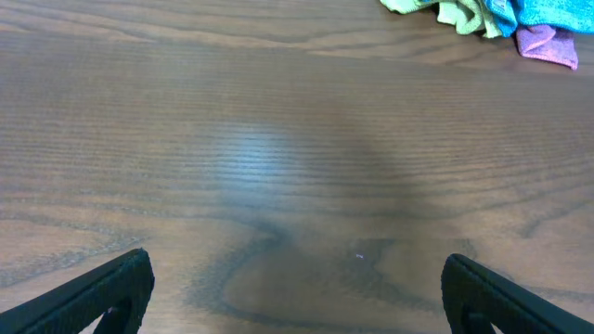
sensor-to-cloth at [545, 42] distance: 31.8 centimetres
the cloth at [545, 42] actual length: 6.8 centimetres
